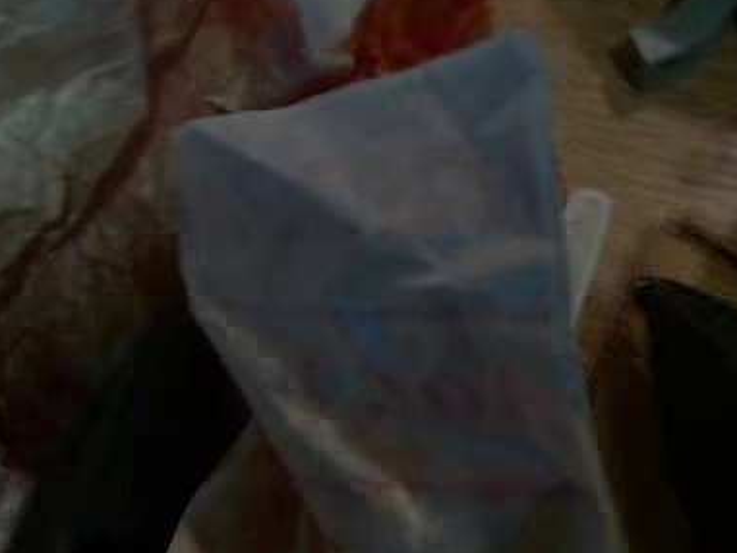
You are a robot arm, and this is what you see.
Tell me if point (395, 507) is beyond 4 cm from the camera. Yes.
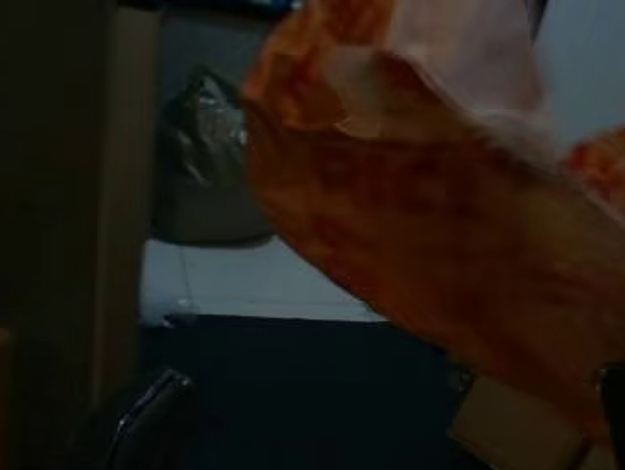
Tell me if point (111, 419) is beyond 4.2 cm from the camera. Yes.
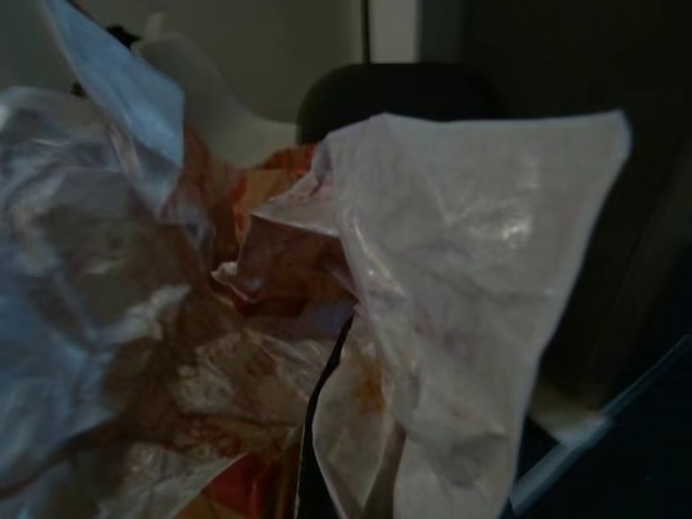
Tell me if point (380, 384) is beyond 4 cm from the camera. Yes.
